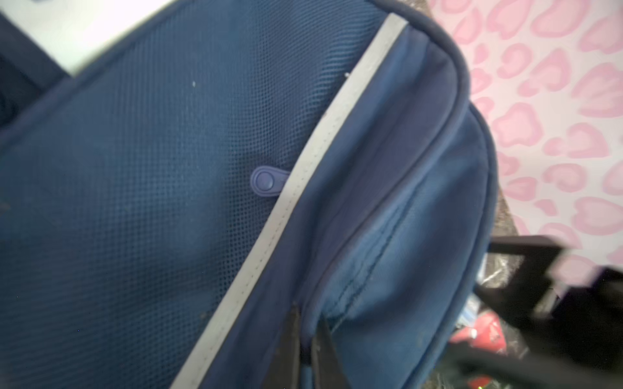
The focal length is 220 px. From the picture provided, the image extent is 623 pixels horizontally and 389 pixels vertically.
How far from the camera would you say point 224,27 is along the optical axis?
0.11 meters

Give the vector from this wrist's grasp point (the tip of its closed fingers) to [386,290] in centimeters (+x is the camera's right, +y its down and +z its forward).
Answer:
(3.7, -1.1, 0.2)

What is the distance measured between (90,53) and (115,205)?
6.0 cm

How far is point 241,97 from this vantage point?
108 mm

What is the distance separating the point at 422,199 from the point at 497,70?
60.2cm

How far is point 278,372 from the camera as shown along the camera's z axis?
6.1 centimetres

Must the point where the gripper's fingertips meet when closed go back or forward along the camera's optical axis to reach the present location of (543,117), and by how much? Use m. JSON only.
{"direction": "forward", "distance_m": 0.351}

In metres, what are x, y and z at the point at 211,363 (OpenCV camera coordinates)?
(-0.040, 0.070, 0.095)

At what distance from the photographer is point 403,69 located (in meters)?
0.09

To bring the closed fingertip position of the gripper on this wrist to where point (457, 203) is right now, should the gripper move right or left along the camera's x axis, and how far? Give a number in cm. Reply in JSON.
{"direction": "right", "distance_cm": 6.7}

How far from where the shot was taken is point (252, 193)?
0.11m

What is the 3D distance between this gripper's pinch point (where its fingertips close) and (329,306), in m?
0.01

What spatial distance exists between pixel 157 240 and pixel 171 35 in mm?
85

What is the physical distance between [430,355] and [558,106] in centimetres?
60.4

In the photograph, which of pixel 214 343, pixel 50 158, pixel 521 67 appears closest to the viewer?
pixel 50 158

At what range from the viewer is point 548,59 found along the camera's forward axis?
421mm

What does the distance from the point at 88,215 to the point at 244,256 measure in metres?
0.06

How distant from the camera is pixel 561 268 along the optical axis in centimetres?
14.3

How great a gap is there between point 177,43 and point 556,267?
0.831 ft

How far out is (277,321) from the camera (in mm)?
100

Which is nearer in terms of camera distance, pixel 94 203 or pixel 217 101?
pixel 94 203

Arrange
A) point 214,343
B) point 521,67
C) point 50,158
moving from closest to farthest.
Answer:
point 50,158 → point 214,343 → point 521,67

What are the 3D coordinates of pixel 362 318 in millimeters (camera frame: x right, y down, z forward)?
(26, 51, 95)

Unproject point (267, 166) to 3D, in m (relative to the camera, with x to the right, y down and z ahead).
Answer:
(-0.018, -0.012, 0.106)

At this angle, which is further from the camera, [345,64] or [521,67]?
[521,67]

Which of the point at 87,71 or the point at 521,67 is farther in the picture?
the point at 521,67

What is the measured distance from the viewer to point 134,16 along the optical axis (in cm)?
9.9
